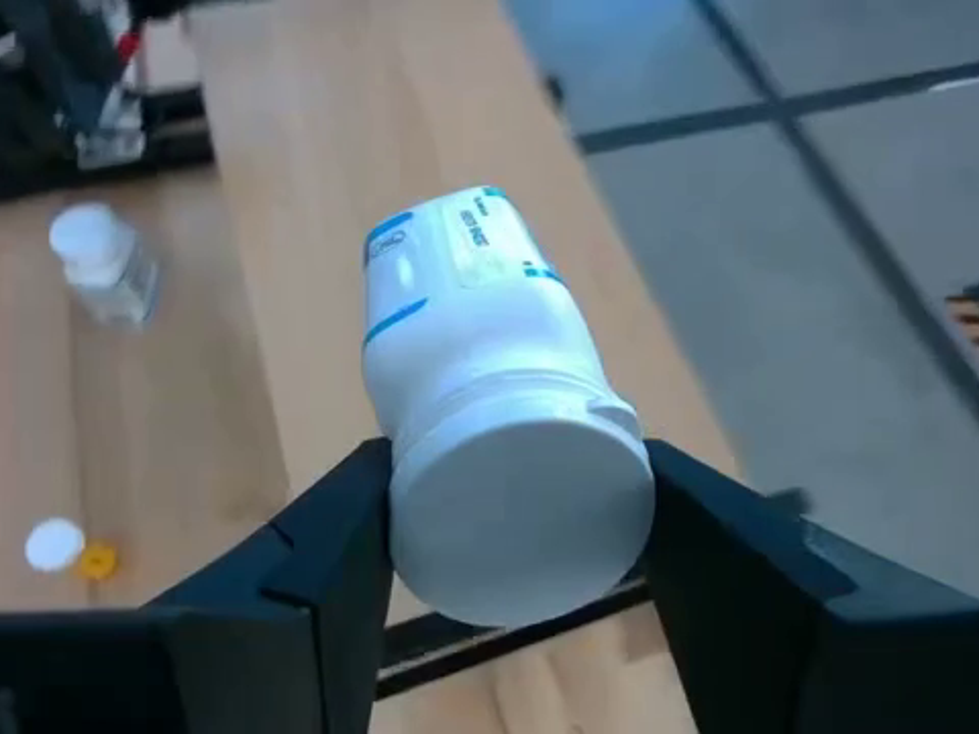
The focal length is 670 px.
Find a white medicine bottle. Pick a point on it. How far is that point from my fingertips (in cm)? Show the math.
Where the fingertips would meet: pixel (532, 478), depth ≈ 10.9 cm
White medicine bottle: pixel (484, 408), depth ≈ 8.7 cm
Forward = object depth − fingertip depth = 8.7 − 10.9 = -2.2 cm
Right of the fingertips ≈ -0.8 cm
Down from the fingertips ≈ -1.3 cm
Straight-line distance = √(forward² + right² + down²) = √((-2.2)² + (-0.8)² + (-1.3)²) = 2.7 cm
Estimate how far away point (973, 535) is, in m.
1.301
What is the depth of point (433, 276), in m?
0.115
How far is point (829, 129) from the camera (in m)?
1.779
